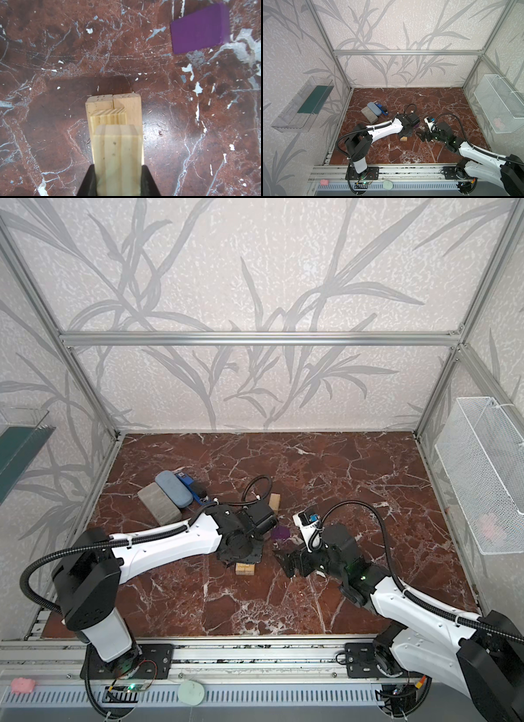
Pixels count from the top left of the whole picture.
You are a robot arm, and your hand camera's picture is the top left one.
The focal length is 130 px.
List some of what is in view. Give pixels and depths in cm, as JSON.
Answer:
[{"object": "pale wood block", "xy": [119, 144], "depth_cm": 7.9}, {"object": "tower", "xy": [112, 104], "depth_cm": 11.7}]

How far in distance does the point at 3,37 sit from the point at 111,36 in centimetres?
10.9

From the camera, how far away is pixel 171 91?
0.149 meters

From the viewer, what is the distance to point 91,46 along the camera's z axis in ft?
0.439

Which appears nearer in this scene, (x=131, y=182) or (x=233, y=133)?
(x=131, y=182)

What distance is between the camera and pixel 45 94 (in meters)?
0.140

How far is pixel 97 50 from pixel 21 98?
0.320 ft

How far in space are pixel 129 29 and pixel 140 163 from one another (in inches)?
4.49

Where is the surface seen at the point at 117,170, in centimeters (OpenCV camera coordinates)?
(-0.8, 4.2, 8.2)

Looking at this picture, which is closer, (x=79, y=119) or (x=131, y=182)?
(x=131, y=182)

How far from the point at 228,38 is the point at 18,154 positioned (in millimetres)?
263

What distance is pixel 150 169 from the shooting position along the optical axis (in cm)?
16.7

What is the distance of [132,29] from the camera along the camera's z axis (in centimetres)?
13.3

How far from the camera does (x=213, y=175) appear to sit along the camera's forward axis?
0.174m

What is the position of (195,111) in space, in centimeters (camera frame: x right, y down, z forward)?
(7.3, 1.4, 15.5)

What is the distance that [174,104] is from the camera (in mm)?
152

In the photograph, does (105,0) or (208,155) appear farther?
(208,155)

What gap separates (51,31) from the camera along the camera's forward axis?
12.8 cm
